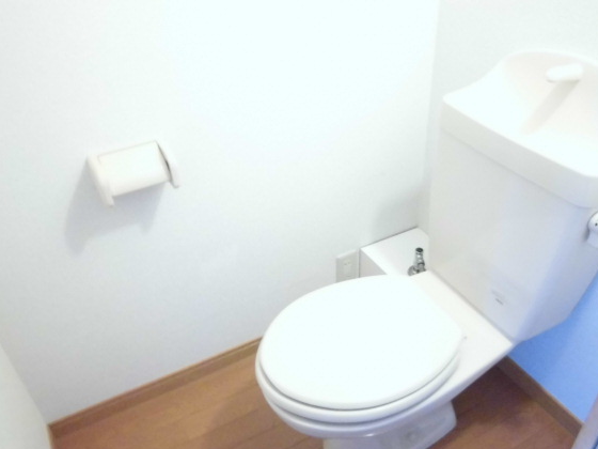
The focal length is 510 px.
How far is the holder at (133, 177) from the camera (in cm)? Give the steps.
Edge pixels: (94, 183), (173, 161)
Real size ≈ 16.9 cm
Size in the image = √((173 - 94)² + (183 - 161)²) = 82 px
Depth = focal length × real size / size in the image = 510 × 16.9 / 82 = 105.1 cm
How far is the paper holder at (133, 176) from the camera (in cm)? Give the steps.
Edge pixels: (94, 183), (174, 160)
Real size ≈ 17.1 cm
Size in the image = √((174 - 94)² + (183 - 160)²) = 83 px
Depth = focal length × real size / size in the image = 510 × 17.1 / 83 = 105.1 cm
